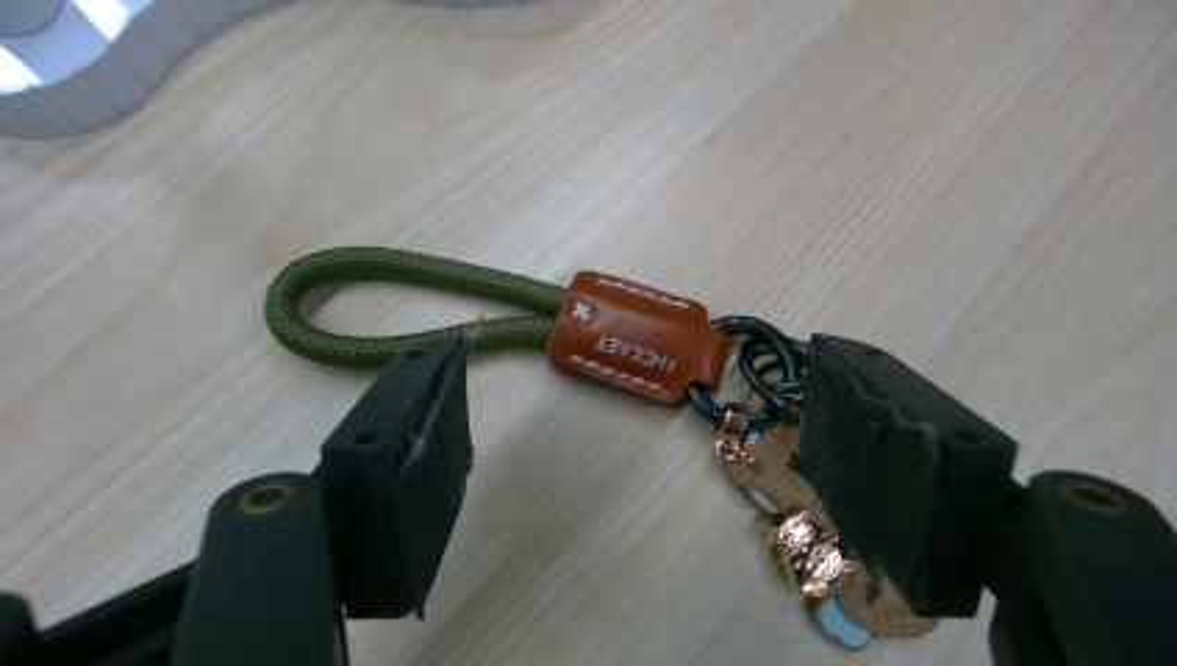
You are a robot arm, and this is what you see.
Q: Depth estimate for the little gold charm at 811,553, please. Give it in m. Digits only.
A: 0.125
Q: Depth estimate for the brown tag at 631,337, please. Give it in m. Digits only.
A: 0.130
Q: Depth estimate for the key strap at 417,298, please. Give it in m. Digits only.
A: 0.142
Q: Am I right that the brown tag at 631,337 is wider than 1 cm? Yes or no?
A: yes
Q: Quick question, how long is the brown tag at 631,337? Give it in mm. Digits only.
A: 38
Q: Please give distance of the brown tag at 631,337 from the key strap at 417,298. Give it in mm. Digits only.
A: 52
